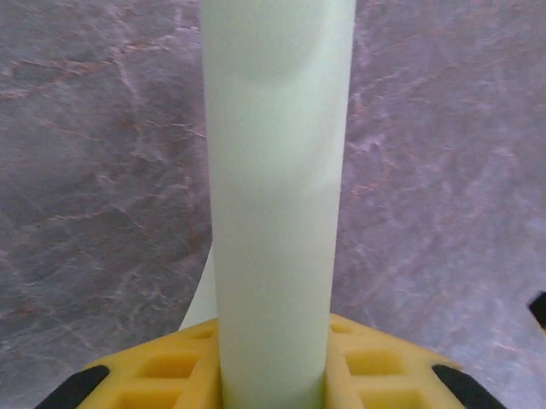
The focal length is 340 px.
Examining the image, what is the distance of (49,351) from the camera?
5.03 inches

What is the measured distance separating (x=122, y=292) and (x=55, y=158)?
60mm

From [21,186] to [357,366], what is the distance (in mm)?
128

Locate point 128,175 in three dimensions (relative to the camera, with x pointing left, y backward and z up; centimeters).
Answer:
(6.0, -14.2, 1.2)

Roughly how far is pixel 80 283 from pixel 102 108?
71 millimetres

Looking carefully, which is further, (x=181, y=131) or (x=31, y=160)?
(x=181, y=131)

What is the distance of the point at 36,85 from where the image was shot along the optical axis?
0.124 meters

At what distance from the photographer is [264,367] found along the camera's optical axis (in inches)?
2.40

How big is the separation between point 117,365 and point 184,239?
3.57 inches

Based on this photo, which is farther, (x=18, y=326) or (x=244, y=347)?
(x=18, y=326)

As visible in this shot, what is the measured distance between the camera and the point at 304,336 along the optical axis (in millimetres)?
61

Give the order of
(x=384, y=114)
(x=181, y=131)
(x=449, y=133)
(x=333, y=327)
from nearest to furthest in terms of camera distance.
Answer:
(x=333, y=327) < (x=181, y=131) < (x=384, y=114) < (x=449, y=133)

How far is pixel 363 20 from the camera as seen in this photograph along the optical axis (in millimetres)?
214

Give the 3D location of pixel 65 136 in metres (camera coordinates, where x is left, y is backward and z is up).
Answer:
(0.079, -0.129, 0.027)

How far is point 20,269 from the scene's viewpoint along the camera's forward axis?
123 mm

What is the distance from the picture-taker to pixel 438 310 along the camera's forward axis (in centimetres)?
26.2

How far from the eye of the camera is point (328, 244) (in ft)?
0.197

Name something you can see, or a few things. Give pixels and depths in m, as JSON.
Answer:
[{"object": "sheet", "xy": [278, 170], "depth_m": 0.052}]
